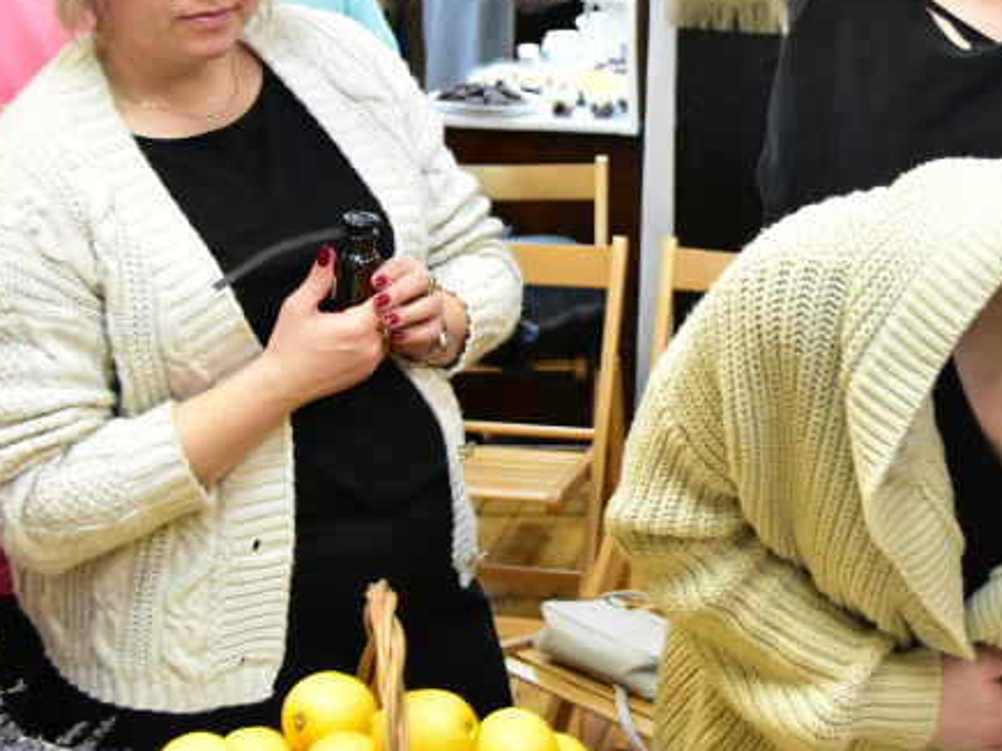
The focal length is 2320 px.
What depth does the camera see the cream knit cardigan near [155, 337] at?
1.78 m
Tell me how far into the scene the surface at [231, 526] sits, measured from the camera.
1.81 m
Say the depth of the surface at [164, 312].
1.78 m
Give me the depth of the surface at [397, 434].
1.91 m
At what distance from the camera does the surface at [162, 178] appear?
1.82 m
